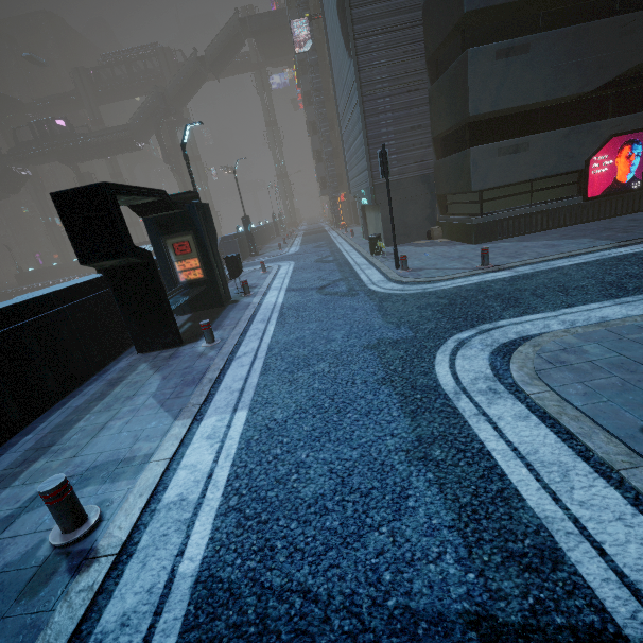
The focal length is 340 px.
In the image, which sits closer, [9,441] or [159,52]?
[9,441]

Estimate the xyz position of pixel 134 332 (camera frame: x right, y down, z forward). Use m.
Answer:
(-4.58, 0.29, 8.26)

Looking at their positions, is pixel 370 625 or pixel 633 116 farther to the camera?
pixel 633 116

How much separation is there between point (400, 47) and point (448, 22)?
2.83 m

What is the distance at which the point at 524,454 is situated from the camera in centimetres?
325

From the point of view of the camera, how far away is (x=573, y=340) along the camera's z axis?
5040 millimetres

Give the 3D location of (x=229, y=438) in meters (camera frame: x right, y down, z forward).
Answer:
(-1.20, 1.54, 4.40)

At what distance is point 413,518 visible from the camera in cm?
283

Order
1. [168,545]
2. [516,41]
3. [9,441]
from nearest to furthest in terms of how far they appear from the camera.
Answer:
[168,545] → [9,441] → [516,41]

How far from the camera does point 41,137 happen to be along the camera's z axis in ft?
158

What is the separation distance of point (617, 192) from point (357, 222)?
2625 cm

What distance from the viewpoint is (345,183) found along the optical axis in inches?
1605

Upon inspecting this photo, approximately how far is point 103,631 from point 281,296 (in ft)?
31.9

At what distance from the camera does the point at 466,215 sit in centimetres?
1473

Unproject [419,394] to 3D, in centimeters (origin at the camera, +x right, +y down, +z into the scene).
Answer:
(132, 98, 455)

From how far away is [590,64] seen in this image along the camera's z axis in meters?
11.8

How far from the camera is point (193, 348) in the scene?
8.17 meters

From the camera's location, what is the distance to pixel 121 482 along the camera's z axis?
3977 mm

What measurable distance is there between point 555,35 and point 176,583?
17.1 meters

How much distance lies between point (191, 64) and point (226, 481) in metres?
58.6

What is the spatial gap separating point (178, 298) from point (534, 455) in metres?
9.45

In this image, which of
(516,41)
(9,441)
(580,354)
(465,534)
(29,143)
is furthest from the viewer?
(29,143)

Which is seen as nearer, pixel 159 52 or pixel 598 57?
pixel 598 57
